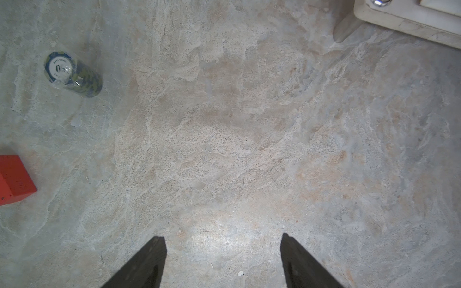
Which direction along the image's vertical axis must the gripper shift to point at the plastic-wrapped chip roll? Format: JSON Answer: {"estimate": "up"}
The gripper needs to line up with the plastic-wrapped chip roll; what side-to-side move does that take (centimetres)? Format: JSON Count right as positive. Answer: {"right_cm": -18.5}
Given the gripper's current pointing direction, how far ahead of the fingertips is the plastic-wrapped chip roll (centimetres)? Format: JSON Answer: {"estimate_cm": 14.5}
